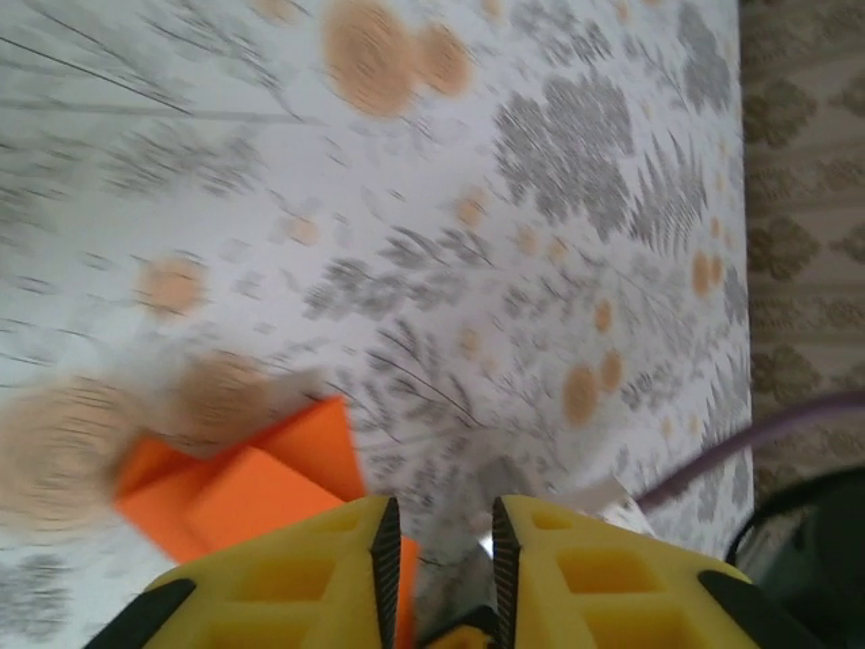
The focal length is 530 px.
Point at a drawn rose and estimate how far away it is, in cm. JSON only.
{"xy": [68, 433], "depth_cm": 14.1}
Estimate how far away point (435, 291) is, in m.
0.24
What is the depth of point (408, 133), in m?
0.22
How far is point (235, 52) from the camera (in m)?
0.17
